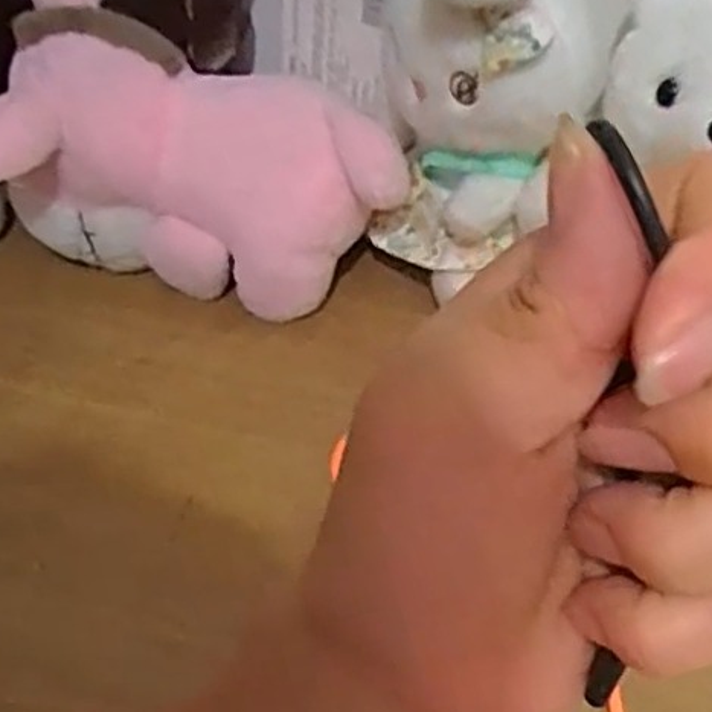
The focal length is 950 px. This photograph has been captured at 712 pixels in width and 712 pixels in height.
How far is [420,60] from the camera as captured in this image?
50.8cm

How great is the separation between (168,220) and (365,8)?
0.167m

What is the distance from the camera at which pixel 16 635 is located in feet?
1.510

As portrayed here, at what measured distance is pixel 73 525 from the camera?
1.626ft

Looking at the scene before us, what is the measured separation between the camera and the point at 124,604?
1.509 ft

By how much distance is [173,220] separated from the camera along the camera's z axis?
0.569 m

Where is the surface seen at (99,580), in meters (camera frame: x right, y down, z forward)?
(-0.126, 0.110, 0.469)

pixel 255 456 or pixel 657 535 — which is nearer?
pixel 657 535

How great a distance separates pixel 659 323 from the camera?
0.422 ft

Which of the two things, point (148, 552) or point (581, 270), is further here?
point (148, 552)

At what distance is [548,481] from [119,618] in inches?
13.81

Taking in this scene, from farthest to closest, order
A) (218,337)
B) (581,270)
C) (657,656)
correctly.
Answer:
(218,337)
(657,656)
(581,270)

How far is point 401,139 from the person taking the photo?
59.4 centimetres

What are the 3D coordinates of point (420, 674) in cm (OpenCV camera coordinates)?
(1.2, 5.9, 17.4)

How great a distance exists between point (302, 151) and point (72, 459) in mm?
213

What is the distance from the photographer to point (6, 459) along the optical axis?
53.7 cm

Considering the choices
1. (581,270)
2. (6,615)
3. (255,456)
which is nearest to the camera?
(581,270)

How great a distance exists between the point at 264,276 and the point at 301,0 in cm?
16.7

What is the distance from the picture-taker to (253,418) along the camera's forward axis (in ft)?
1.767

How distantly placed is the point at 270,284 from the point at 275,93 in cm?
10.8

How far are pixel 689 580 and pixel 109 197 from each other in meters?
0.473

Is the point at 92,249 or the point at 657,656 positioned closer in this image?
the point at 657,656

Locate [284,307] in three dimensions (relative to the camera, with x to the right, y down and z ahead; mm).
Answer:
(-43, -29, 583)
